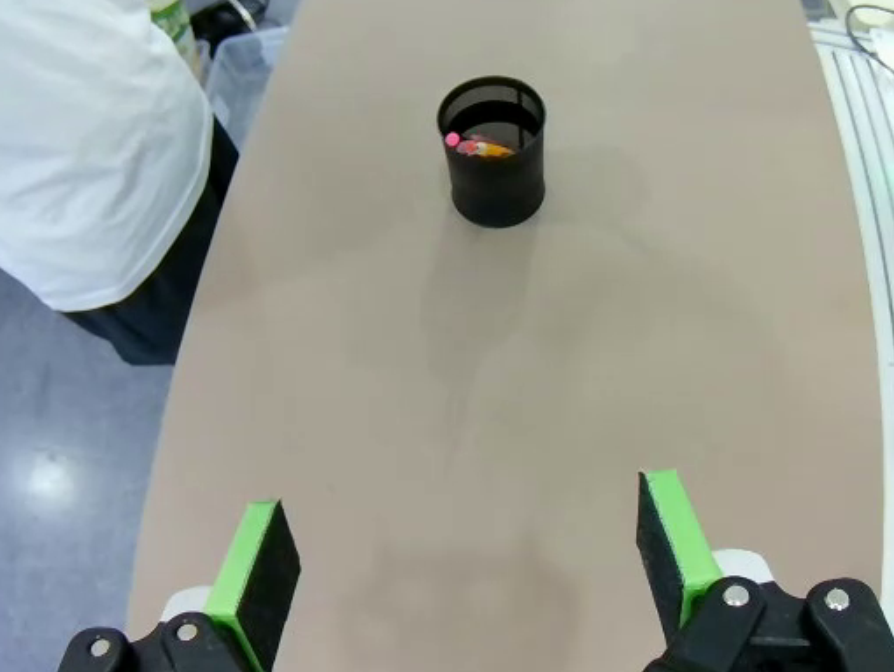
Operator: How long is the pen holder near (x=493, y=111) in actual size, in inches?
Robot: Best guess, 4.9 in.
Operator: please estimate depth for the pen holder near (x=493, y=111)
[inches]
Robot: 20.0 in, roughly.
